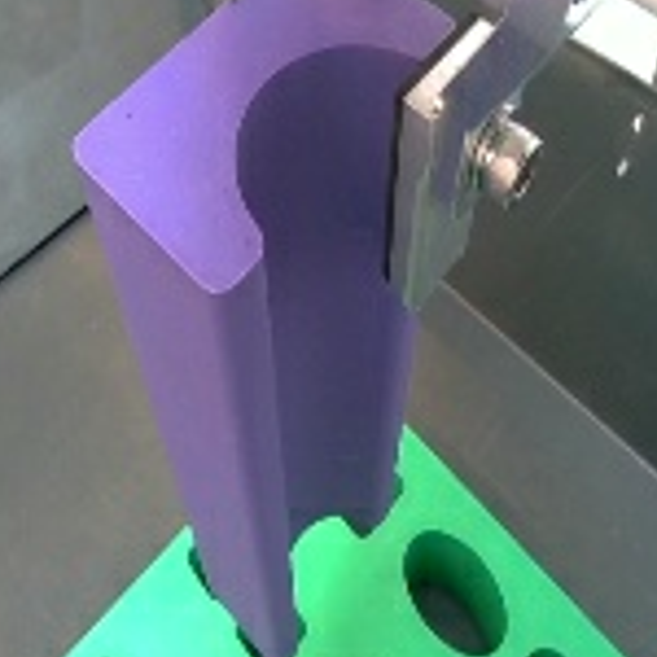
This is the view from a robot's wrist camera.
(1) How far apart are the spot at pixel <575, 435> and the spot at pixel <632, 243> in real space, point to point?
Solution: 10.0 cm
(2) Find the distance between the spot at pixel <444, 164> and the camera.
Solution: 11.1 cm
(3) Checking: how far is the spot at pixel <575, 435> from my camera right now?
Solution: 43.2 cm
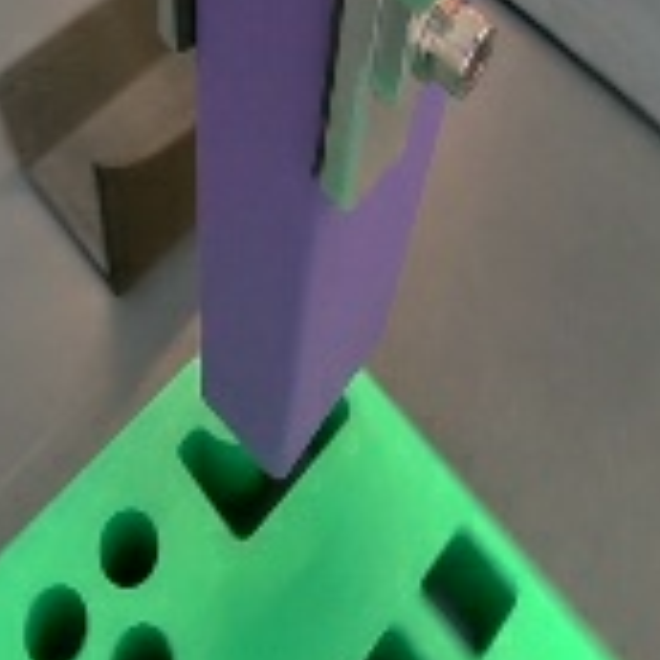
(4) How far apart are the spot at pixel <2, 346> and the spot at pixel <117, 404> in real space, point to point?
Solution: 6.1 cm
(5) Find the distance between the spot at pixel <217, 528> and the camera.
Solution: 27.7 cm
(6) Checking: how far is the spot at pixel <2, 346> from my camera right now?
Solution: 34.6 cm
